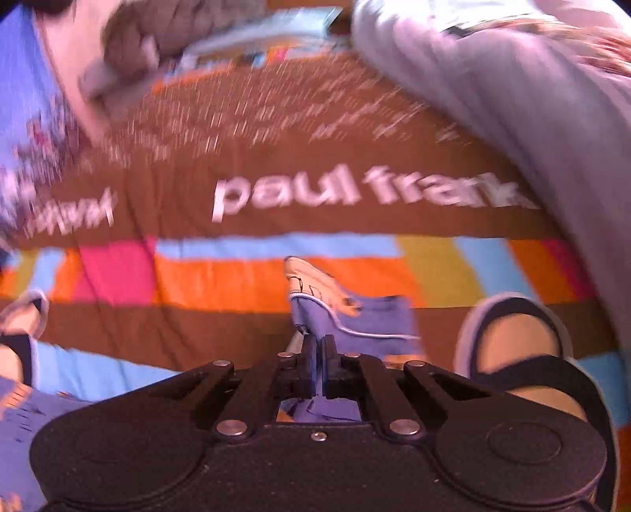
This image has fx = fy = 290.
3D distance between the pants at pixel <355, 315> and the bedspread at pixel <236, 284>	11.6 cm
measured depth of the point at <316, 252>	28.8 cm
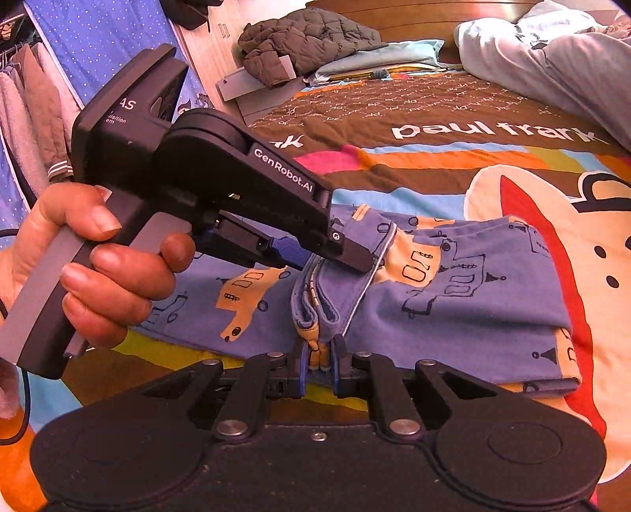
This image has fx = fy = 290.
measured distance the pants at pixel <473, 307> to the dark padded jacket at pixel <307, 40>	146.6 cm
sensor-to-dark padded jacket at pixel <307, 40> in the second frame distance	108.3 cm
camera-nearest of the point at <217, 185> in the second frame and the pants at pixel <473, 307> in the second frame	the point at <217, 185> in the second frame
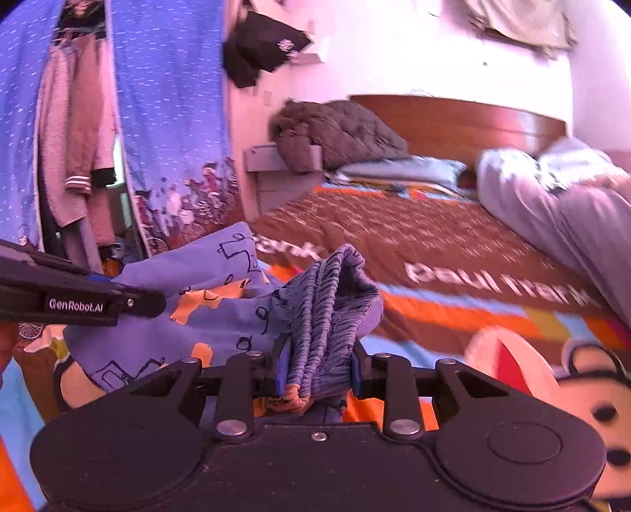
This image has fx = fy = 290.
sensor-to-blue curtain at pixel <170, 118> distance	89.3 cm
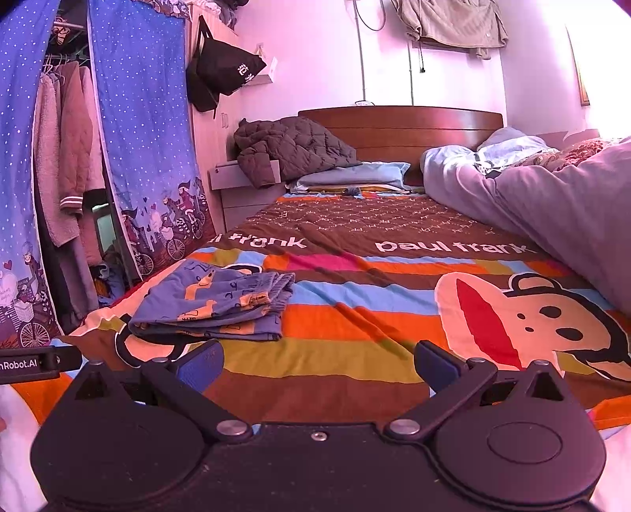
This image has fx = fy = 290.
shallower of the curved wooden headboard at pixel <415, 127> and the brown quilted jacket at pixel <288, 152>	the brown quilted jacket
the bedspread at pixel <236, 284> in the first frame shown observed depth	27.2 cm
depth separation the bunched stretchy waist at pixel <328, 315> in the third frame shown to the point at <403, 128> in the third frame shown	146.6 cm
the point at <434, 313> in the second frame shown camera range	15.6 cm
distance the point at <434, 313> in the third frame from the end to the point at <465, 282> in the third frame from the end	3.3 cm
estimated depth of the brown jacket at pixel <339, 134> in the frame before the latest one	136.0 cm
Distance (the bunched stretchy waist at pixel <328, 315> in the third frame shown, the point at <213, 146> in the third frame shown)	119.6 cm
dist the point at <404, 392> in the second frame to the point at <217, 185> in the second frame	10.4 cm
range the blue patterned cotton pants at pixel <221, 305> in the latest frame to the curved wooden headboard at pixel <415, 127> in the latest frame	189.1 cm
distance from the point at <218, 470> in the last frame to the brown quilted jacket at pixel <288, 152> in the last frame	162.6 cm
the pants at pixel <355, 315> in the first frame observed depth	23.3 cm
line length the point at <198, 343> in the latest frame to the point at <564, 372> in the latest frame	43.0 cm
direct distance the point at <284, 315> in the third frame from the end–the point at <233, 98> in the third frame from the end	152.6 cm
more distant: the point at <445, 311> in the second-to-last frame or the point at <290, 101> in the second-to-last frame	the point at <290, 101> in the second-to-last frame
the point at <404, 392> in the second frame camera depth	7.1 cm
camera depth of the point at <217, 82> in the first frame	70.4 cm
